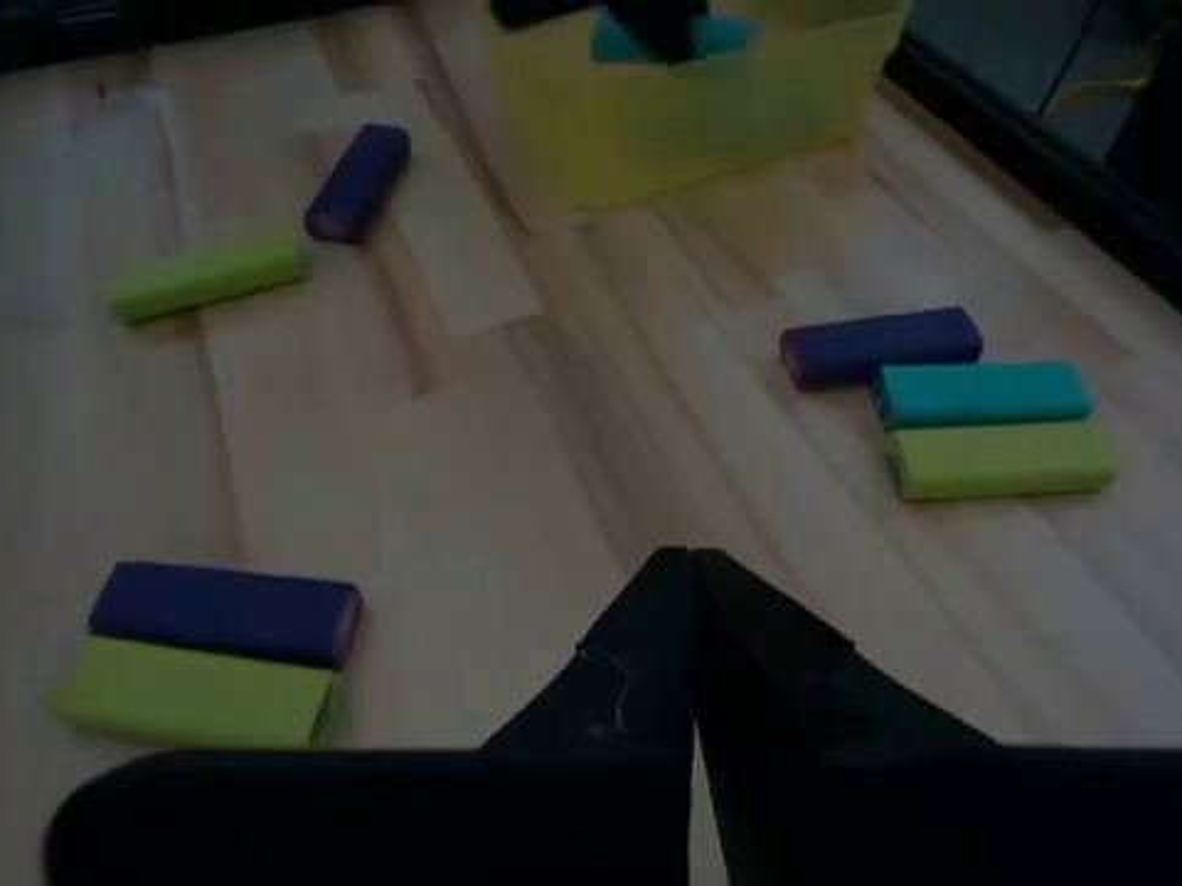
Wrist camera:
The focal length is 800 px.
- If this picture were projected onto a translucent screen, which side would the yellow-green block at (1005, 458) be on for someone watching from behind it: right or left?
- left
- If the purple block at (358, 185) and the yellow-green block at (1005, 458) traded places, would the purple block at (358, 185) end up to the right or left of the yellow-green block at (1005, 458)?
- right
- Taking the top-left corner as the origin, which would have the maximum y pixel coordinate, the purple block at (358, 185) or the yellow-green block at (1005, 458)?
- the yellow-green block
